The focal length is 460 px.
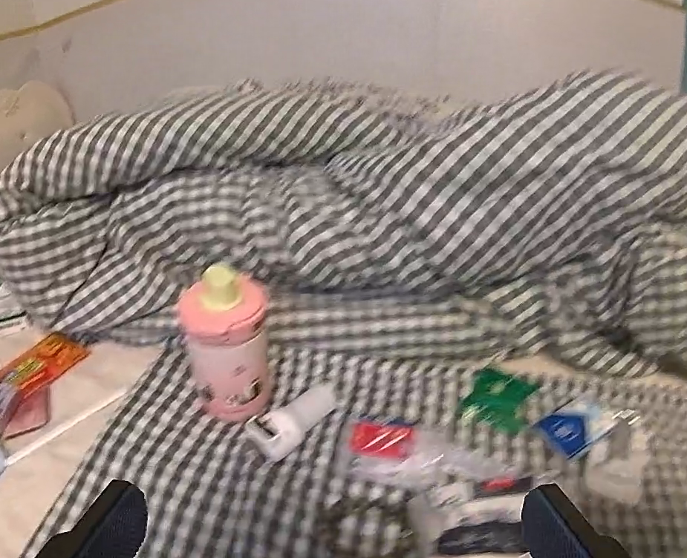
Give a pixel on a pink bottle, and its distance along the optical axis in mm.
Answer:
(226, 351), 400 mm

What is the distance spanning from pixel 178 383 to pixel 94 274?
0.602 ft

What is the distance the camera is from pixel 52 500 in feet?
1.12

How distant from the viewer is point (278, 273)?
50.0 cm

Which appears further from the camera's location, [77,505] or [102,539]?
[77,505]

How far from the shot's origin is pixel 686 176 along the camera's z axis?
379mm

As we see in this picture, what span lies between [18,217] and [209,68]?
97.9cm

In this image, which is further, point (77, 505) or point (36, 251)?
point (36, 251)

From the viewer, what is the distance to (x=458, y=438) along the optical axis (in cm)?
41.6

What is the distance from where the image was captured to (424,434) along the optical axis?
0.35 meters

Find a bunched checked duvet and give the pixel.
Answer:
(425,220)

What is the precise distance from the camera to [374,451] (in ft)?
1.15

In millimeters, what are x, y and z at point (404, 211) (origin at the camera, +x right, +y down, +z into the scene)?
(59, -67, 441)

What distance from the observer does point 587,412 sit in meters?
0.39

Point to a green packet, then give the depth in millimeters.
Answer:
(496,399), 442 millimeters

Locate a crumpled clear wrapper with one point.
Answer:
(411,450)

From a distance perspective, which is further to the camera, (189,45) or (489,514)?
(189,45)

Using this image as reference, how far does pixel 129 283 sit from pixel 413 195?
1.151 ft

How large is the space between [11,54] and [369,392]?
162.6cm

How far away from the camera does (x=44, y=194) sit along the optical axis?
18.45 inches

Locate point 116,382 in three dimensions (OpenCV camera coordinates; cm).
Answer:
(-27.8, 11.8, 50.1)
